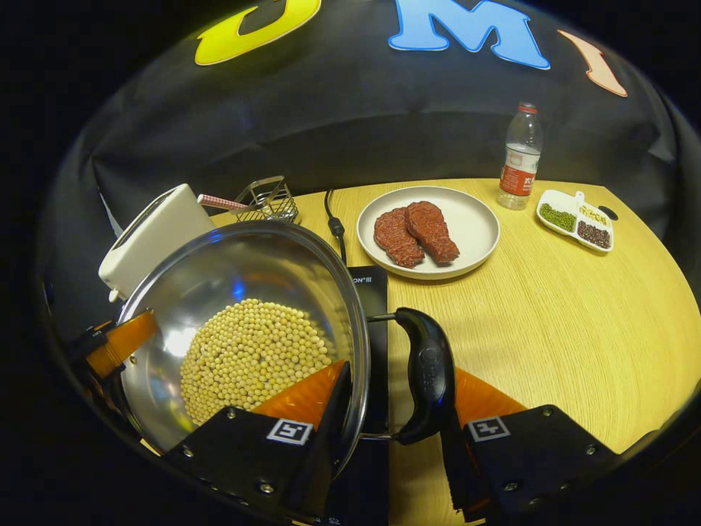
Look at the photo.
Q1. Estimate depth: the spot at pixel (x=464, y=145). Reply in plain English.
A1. The spot at pixel (x=464, y=145) sits 378 millimetres from the camera.

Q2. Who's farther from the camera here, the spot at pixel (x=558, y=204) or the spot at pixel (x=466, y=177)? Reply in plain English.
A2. Comparing how far the spot at pixel (x=558, y=204) and the spot at pixel (x=466, y=177) are from the camera, the farther is the spot at pixel (x=466, y=177).

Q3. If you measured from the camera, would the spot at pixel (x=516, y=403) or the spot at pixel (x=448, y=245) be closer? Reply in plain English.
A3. Between the spot at pixel (x=516, y=403) and the spot at pixel (x=448, y=245), the one more in the foreground is the spot at pixel (x=516, y=403).

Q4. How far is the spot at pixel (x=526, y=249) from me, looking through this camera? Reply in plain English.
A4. From the lens, the spot at pixel (x=526, y=249) is about 268 millimetres away.

